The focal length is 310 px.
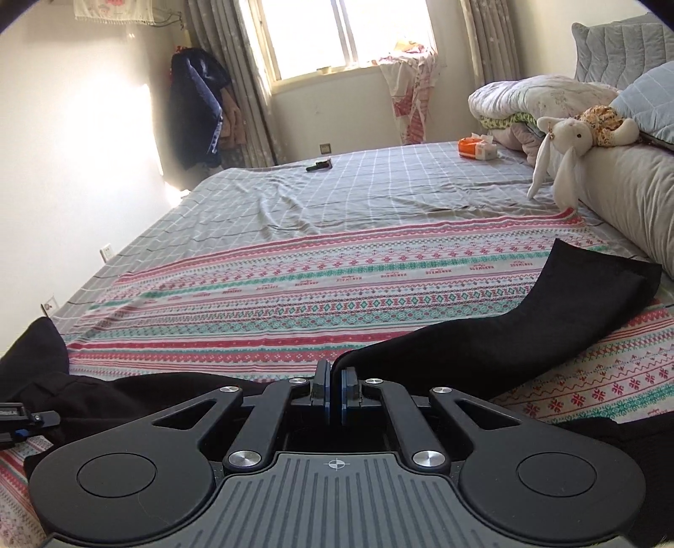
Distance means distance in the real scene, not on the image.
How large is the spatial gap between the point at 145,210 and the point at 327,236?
1731 mm

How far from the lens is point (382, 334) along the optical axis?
0.38m

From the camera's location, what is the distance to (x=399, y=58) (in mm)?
1819

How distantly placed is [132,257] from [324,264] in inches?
28.62

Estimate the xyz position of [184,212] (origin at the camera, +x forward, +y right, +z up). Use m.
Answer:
(1.125, -0.618, 0.318)

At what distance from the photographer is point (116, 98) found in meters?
1.37

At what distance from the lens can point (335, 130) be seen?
2217 millimetres

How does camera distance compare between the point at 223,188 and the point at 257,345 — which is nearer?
the point at 257,345

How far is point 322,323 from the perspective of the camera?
41.4cm

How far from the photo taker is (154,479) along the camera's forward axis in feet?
0.15

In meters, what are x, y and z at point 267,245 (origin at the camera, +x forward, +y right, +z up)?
(0.663, -0.155, 0.100)

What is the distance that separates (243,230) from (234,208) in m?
0.26

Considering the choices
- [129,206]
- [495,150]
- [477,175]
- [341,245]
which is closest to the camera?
[341,245]

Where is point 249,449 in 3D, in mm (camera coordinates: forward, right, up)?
(59, -19, -33)

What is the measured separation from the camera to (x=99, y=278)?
788 mm

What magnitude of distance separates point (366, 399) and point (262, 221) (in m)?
0.78

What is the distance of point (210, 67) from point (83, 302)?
1.99m

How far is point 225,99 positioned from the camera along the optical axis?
1.93 meters

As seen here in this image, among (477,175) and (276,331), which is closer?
(276,331)

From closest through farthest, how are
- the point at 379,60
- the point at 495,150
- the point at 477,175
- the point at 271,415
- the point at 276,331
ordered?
the point at 271,415, the point at 276,331, the point at 477,175, the point at 495,150, the point at 379,60

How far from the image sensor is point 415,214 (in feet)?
2.13

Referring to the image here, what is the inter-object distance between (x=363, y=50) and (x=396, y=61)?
31.8 centimetres
